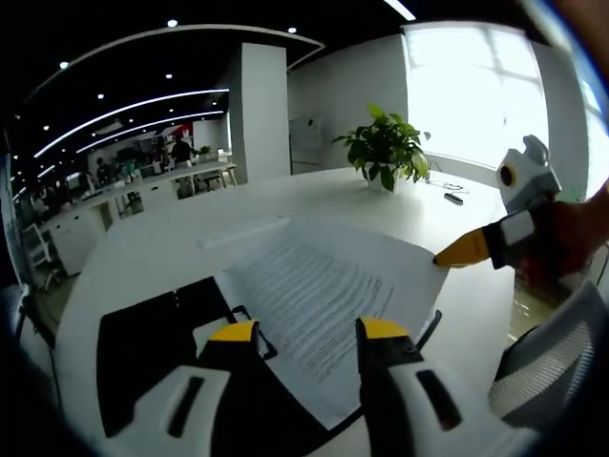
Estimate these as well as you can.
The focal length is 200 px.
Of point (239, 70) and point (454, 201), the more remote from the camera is point (239, 70).
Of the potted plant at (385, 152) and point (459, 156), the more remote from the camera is point (459, 156).
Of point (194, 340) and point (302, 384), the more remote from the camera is point (194, 340).
